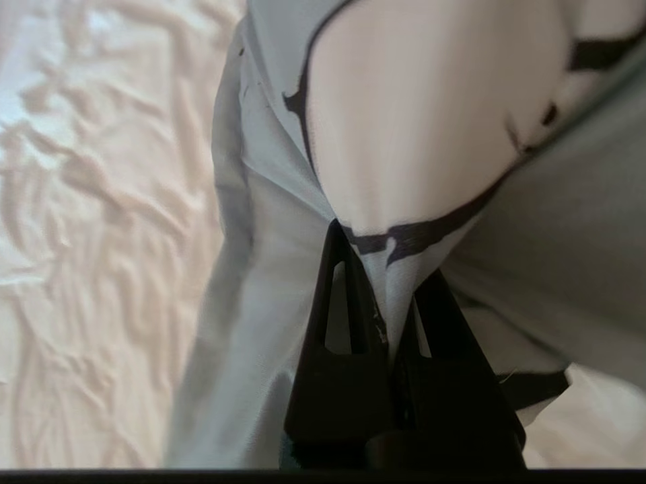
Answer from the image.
Q: The surface at (149,430) or the surface at (136,195), which one's closer? Format: JSON
A: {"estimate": "surface at (149,430)"}
Q: How far into the scene is the surface at (159,49), counting from the camera? Give it in cm. Format: JSON
A: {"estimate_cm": 52.1}
Q: what depth is the surface at (200,371) at
Give it in cm. Format: JSON
A: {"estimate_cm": 37.7}
Q: What's the straight distance from the surface at (149,430) over to the surface at (159,49)? Give it in cm. Format: JSON
A: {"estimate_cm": 41.9}
Q: Which one is closer to the lens, the surface at (177,124) or the surface at (4,273), in this image? Format: JSON
A: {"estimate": "surface at (177,124)"}
Q: Camera-to-surface at (89,63) range? Give it in cm. Format: JSON
A: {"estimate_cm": 60.0}
